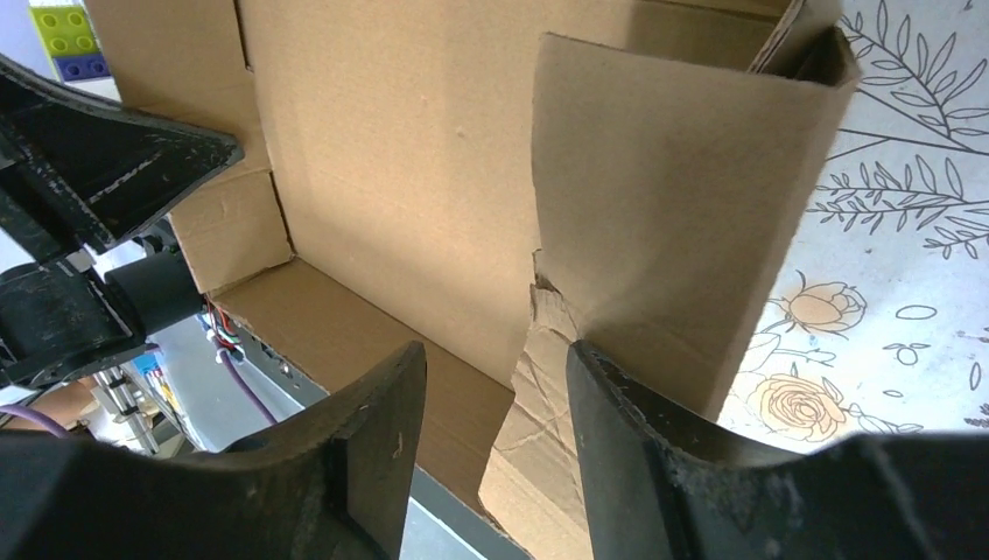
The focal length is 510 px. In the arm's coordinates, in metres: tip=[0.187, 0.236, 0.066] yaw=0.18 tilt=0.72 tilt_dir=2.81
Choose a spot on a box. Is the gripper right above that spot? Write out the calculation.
Box: pixel (475, 134)
Spot straight below the gripper: (527, 323)
Offset right in the picture ≈ -0.055 m
Offset up in the picture ≈ 0.043 m
Picture right, in the arm's axes = (cos(yaw), sin(yaw)) = (cos(0.18), sin(0.18)) = (0.984, 0.179)
Picture up, in the arm's axes = (-sin(yaw), cos(yaw)) = (-0.179, 0.984)
Move = offset right × picture right + offset up × picture up = -0.055 × (0.984, 0.179) + 0.043 × (-0.179, 0.984) = (-0.062, 0.032) m
Target = tip + move = (0.187, 0.236) + (-0.062, 0.032) = (0.125, 0.268) m
Length of the move = √((-0.062)² + 0.032²) = 0.070 m
Lined up (within 0.02 m)? 0.070 ≥ 0.02, so no
